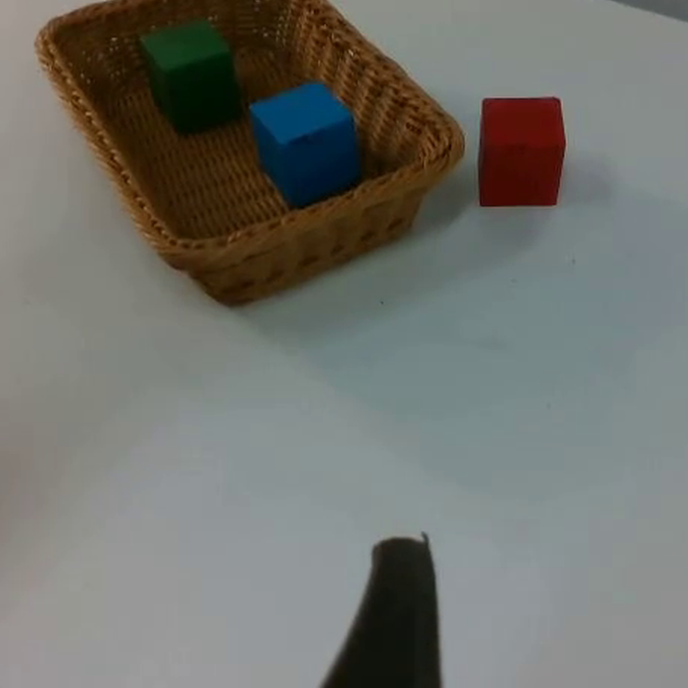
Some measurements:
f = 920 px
As the crow flies, the red cube near (524,148) to the basket near (304,252) is 15.0 centimeters.
The breadth of the red cube is about 5.0 centimeters.
